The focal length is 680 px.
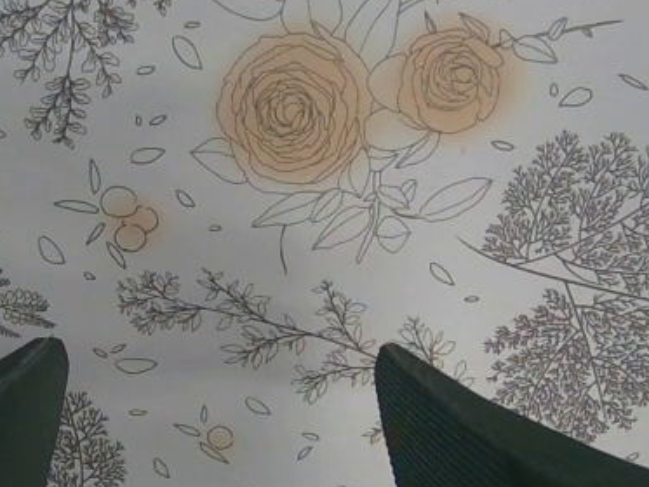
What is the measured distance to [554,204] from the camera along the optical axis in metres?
0.194

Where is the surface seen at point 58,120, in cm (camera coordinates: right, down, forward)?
(-6.8, -3.2, 16.9)

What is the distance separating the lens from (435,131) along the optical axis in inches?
7.30

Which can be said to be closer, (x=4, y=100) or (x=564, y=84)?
(x=4, y=100)

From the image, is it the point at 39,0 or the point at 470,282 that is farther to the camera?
the point at 470,282

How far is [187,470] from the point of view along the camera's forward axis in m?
0.190

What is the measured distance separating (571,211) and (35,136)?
0.471 feet

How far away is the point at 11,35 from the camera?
164 millimetres

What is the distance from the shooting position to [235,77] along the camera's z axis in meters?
0.175

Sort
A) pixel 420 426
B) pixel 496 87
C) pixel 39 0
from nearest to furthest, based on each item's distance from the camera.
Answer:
pixel 420 426 < pixel 39 0 < pixel 496 87

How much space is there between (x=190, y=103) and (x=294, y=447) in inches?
3.94

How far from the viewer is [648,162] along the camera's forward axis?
0.644 feet

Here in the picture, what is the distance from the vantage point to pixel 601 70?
190 mm

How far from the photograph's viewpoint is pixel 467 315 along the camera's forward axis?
0.642ft

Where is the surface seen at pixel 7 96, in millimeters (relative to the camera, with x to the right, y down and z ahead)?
(-80, -38, 166)

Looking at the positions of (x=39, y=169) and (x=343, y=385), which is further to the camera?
(x=343, y=385)

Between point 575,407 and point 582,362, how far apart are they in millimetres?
14

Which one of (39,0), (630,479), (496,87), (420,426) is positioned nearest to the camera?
(630,479)

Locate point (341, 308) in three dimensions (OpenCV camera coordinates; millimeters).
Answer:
(4, 18, 189)

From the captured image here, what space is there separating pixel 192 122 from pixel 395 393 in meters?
0.087

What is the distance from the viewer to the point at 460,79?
0.184 meters

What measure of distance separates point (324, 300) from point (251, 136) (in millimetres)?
48

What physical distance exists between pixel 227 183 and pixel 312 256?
1.19 inches
